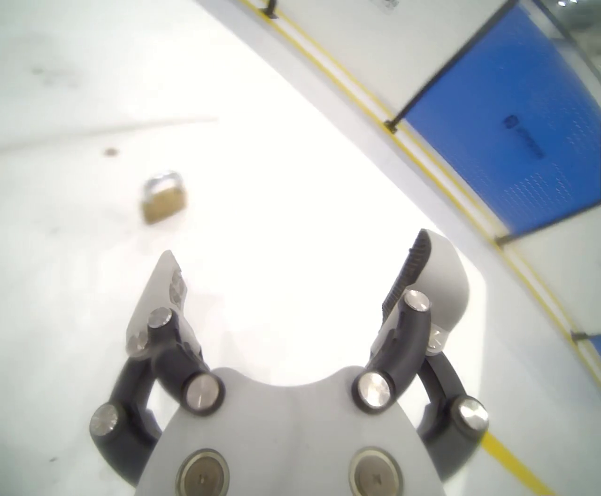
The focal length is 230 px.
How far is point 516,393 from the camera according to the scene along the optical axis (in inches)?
51.13

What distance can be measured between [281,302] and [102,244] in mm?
184

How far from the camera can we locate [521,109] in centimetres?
139.8

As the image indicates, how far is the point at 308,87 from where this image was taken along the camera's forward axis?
63.44 inches

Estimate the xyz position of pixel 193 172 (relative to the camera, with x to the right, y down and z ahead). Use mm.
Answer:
(-126, -81, 272)

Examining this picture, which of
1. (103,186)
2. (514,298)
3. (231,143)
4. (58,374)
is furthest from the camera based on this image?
(514,298)

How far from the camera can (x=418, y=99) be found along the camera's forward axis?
5.595ft

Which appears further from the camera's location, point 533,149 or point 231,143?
point 533,149

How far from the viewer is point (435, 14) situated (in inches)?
53.23

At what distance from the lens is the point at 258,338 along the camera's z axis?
22.9cm

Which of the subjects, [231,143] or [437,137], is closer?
[231,143]

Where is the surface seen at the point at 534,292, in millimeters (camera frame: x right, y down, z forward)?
(2167, 498, 1902)

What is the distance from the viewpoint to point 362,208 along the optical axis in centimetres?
37.6

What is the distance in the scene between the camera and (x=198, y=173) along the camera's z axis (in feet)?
0.903

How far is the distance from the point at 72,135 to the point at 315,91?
5.713 ft

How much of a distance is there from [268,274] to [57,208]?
0.212 meters

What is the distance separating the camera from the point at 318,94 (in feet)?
5.331

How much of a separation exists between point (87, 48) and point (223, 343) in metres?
0.425

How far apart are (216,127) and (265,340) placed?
287mm

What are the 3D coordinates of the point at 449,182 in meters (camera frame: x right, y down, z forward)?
(1.342, -0.493, 1.925)

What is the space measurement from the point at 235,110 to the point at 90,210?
0.796 ft

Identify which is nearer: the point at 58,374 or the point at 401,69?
the point at 58,374

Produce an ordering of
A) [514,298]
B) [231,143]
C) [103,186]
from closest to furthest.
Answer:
[103,186] < [231,143] < [514,298]
